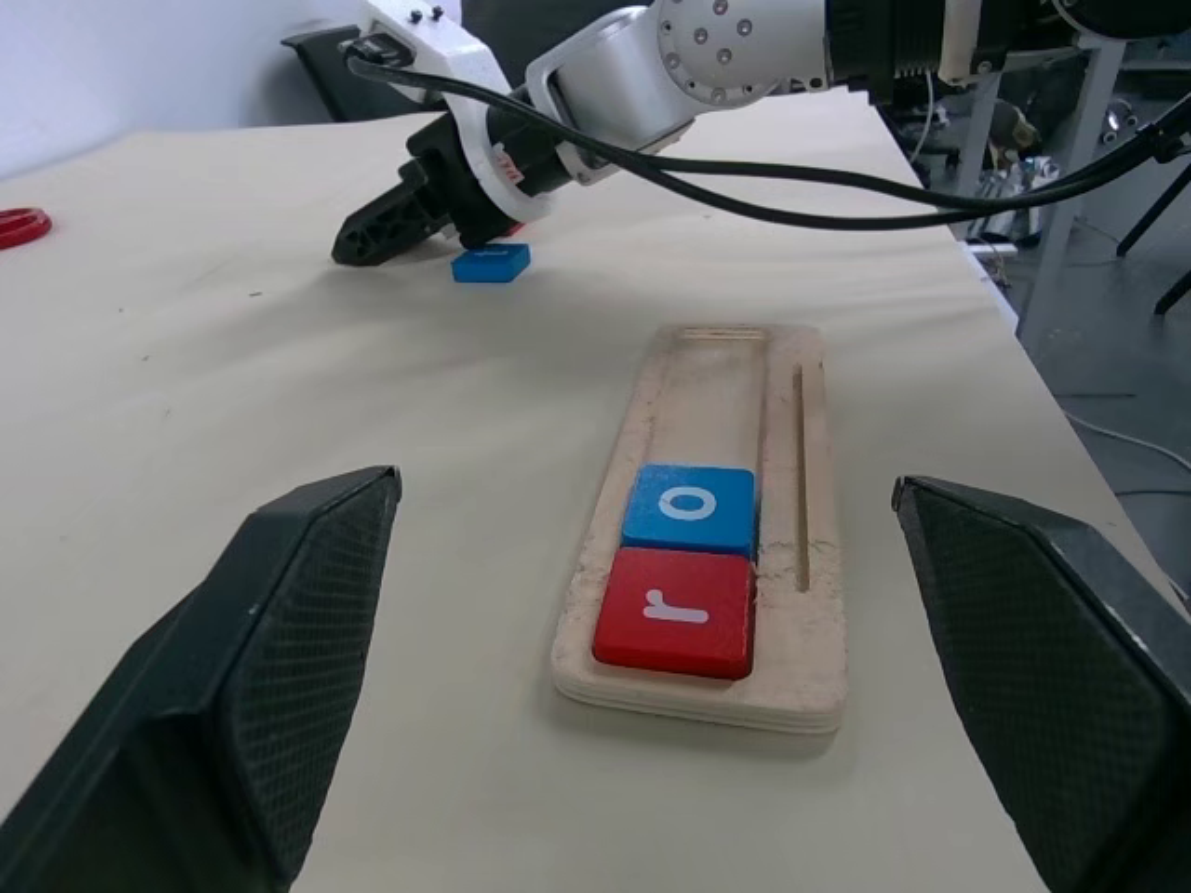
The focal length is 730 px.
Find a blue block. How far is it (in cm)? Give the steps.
Pixel: (490, 263)
Edges: (451, 263), (529, 263)
Size in pixels = 529 - 451 = 78 px
Physical size ≈ 3.6 cm
Distance from the camera = focal length * physical size / size in pixels = 730 * 3.6 / 78 = 33.7 cm
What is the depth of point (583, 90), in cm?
28.2
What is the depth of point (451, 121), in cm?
31.2
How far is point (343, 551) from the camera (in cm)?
7.8
